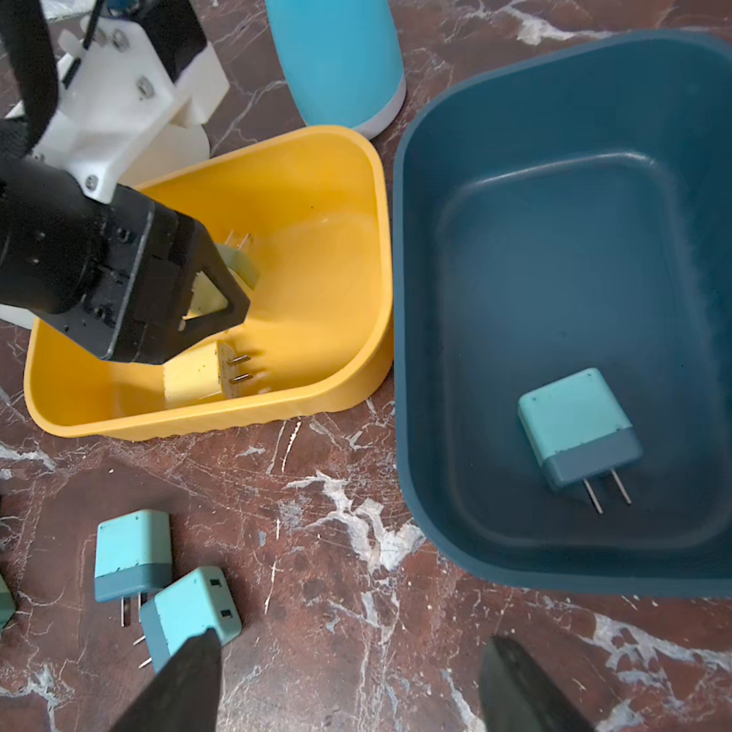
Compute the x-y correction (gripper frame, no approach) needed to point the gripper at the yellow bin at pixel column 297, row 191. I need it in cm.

Go 3.7 cm left and 7.1 cm up.

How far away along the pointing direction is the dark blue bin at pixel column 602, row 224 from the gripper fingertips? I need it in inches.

8.5 in forward.

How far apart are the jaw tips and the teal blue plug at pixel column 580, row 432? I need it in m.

roughly 0.164 m

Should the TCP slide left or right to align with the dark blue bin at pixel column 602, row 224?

Going by the photo, right.

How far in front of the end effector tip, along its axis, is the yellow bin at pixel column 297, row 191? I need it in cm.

27.2 cm ahead.

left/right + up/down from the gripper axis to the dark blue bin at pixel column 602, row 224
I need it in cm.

Move 14.8 cm right and 5.7 cm up.

